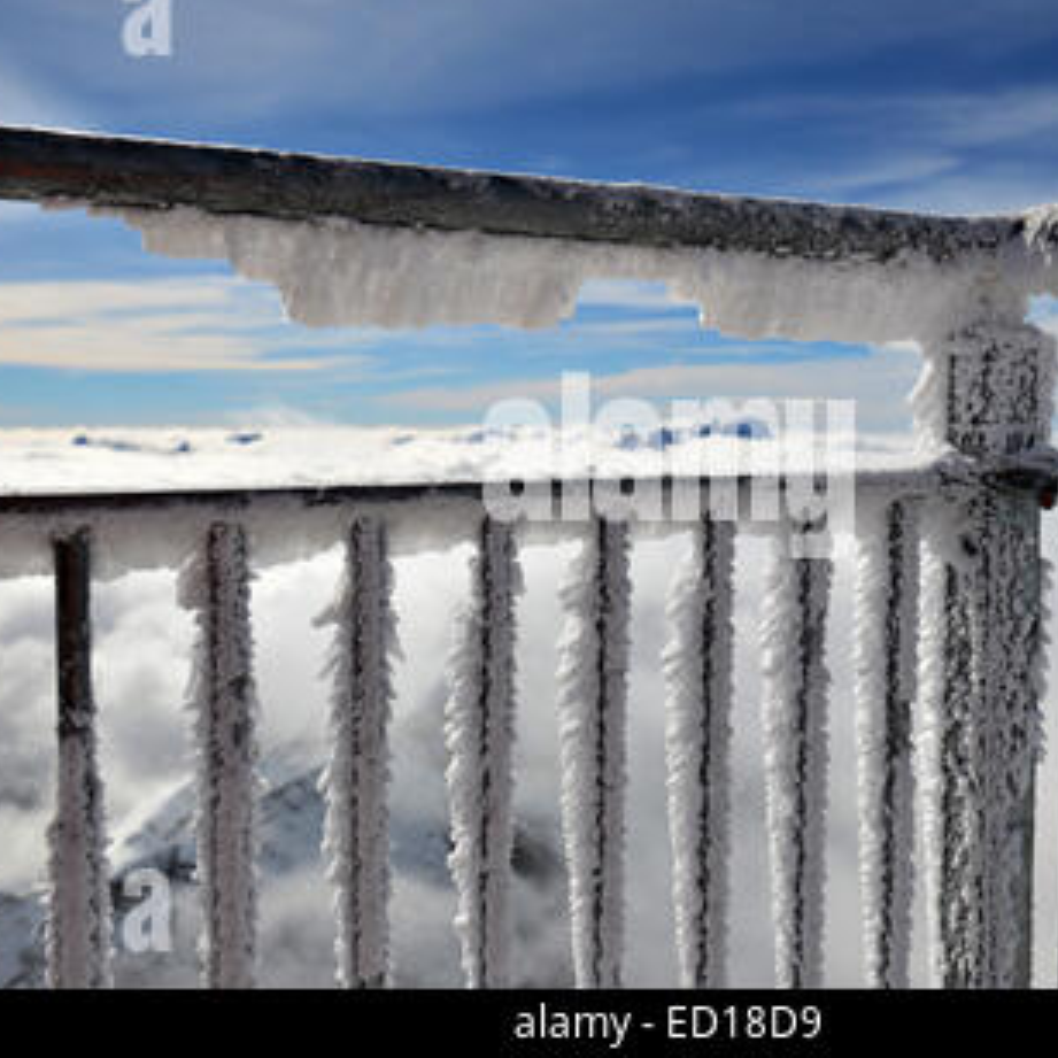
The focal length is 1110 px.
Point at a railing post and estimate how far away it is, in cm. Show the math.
Position in the image: (990, 656)
Endpoints: (983, 987), (997, 298)
Apparent size = √((997 - 983)² + (987 - 298)²) = 689 px
Physical size ≈ 57.0 cm
Distance = focal length · physical size / apparent size = 1110 · 57.0 / 689 = 91.8 cm
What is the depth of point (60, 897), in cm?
69.1
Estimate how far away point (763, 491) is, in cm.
81.8
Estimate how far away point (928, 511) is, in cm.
90.3
